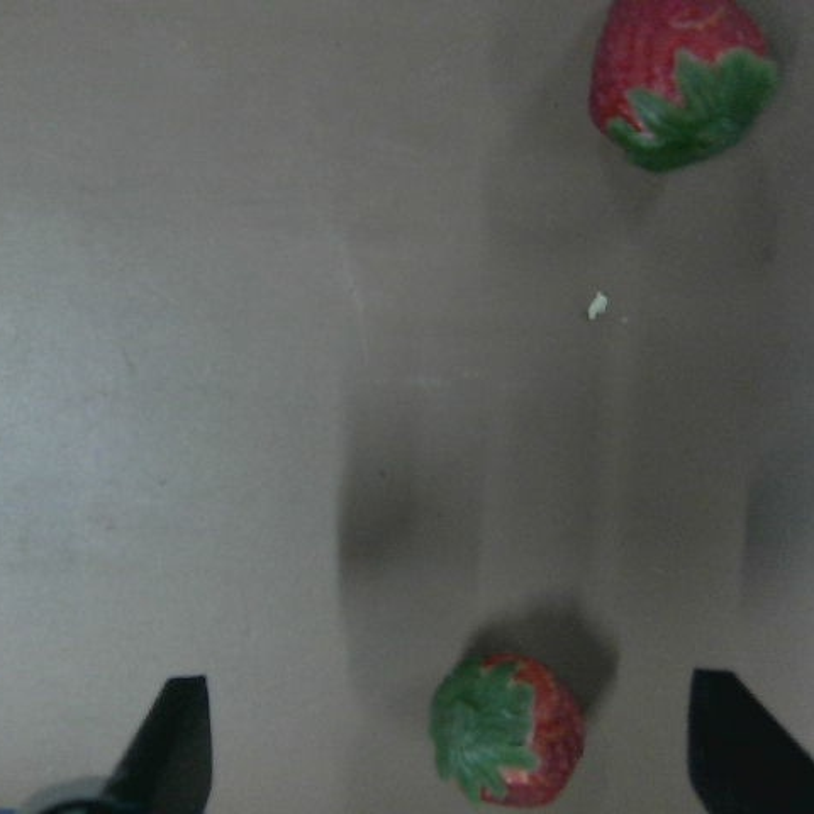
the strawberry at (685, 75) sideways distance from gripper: Right: 3.9 cm.
